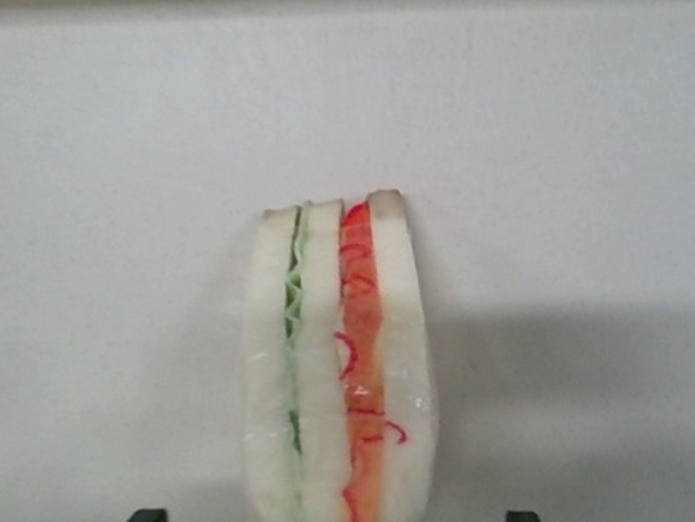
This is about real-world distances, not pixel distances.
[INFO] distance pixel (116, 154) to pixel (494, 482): 0.174 meters
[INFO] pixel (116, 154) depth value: 0.226 meters
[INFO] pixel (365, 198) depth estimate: 0.219 meters
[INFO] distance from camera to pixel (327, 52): 0.219 meters
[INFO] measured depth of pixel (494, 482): 0.226 meters
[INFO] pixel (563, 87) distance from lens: 0.216 meters
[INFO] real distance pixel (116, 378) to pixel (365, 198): 0.108 meters
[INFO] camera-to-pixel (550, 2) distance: 0.214 meters
